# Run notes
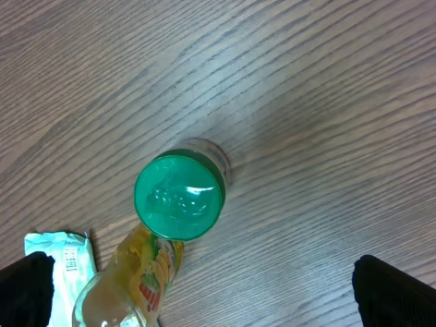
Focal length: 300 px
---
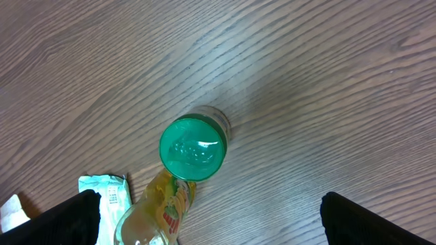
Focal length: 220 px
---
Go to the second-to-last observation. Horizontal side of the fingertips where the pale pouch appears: left
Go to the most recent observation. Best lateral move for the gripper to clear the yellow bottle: right.
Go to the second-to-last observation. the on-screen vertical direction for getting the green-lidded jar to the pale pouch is down
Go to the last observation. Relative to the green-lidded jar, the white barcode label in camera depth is farther.
